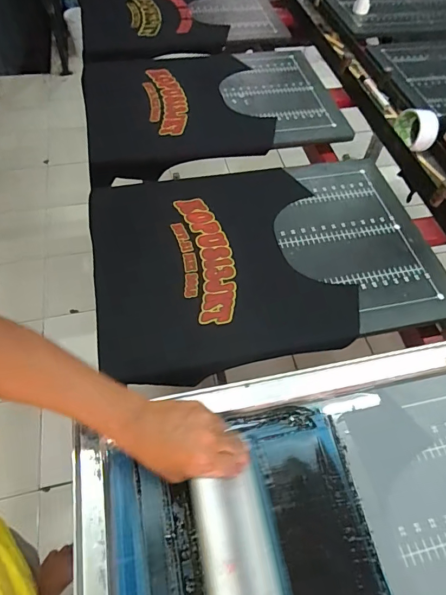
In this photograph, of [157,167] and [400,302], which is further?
[157,167]

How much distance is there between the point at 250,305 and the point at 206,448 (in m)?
0.286

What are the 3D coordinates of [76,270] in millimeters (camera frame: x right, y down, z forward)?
(-581, -110, 1581)

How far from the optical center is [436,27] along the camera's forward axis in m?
1.132

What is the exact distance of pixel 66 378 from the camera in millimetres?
428

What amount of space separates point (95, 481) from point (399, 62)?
118.6cm

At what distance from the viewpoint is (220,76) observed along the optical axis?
1.005 m

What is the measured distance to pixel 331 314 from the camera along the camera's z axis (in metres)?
0.640

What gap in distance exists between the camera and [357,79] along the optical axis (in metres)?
0.979

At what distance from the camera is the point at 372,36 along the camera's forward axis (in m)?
1.146

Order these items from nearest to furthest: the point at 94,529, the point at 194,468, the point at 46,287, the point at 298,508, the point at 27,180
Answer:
the point at 194,468, the point at 94,529, the point at 298,508, the point at 46,287, the point at 27,180

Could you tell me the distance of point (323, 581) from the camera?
46.7cm

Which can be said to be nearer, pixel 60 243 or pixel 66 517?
pixel 66 517

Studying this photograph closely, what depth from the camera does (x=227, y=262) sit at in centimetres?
69.0

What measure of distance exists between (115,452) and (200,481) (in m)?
0.144

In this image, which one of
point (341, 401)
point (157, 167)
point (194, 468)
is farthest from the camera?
point (157, 167)

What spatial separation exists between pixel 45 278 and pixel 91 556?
1.292m

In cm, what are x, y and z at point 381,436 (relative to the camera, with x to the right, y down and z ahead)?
(21.2, 18.5, 55.2)

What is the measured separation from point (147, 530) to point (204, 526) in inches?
4.72

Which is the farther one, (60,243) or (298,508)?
(60,243)

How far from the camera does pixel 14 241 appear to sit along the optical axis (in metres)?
1.582

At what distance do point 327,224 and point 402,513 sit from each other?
46.7cm

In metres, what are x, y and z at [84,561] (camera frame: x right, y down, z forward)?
(-0.149, 0.281, 0.445)
